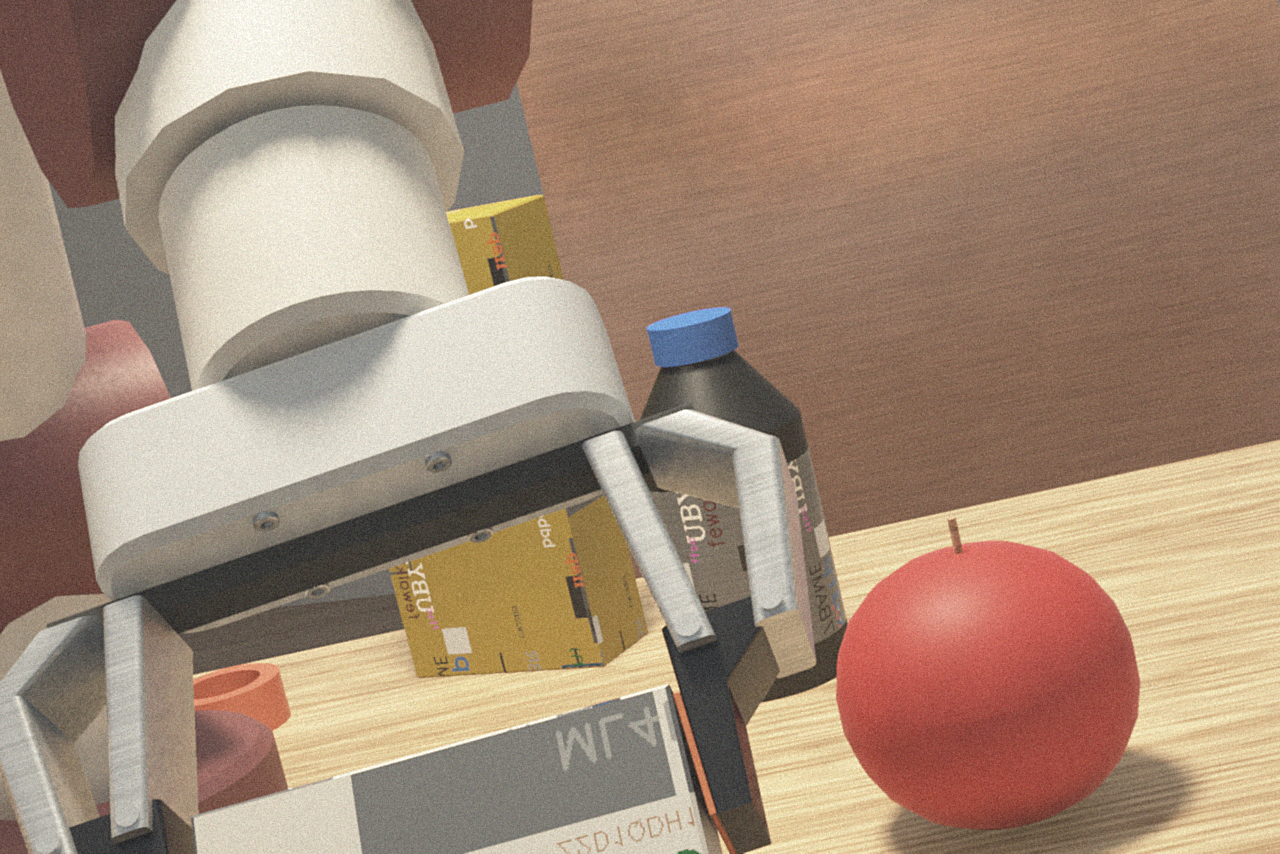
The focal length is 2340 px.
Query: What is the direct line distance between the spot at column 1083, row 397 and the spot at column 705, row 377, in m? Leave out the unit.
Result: 1.181
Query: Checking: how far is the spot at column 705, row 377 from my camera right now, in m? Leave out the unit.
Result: 0.801
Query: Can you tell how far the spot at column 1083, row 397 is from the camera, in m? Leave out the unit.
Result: 1.930
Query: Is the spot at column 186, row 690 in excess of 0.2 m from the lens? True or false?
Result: True.
